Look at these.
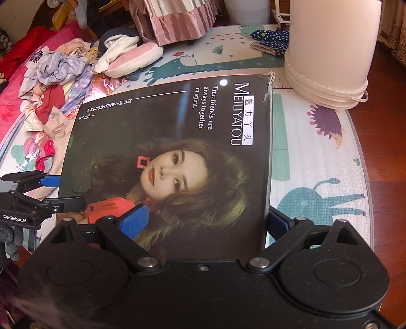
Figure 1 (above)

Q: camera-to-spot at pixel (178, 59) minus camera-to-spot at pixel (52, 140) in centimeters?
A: around 23.3 centimeters
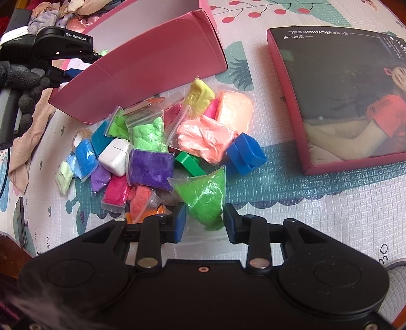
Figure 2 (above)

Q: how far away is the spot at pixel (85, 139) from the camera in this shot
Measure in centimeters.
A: around 26.0 centimeters
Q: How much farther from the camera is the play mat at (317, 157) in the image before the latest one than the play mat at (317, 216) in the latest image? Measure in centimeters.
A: 26.3 centimeters
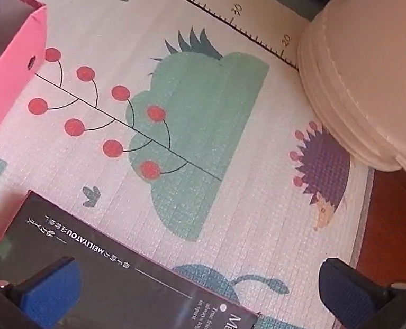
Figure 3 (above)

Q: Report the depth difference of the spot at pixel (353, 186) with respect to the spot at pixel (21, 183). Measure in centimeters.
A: around 18.5 centimeters
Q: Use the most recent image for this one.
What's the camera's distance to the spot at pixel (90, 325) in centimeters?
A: around 34.1 centimeters
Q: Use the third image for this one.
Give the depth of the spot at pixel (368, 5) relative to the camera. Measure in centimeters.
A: around 50.4 centimeters
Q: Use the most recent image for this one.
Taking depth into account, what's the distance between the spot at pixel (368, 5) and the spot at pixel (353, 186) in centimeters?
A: around 27.7 centimeters
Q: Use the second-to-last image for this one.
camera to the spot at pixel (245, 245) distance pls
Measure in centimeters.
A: around 18.1 centimeters
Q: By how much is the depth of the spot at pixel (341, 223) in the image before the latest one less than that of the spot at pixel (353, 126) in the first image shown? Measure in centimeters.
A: 28.2 centimeters
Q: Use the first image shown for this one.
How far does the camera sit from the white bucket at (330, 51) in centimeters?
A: around 35.2 centimeters
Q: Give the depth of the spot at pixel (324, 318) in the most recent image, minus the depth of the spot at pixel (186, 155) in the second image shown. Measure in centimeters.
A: 28.8 centimeters
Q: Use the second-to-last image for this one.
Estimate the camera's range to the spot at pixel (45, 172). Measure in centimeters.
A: around 35.4 centimeters
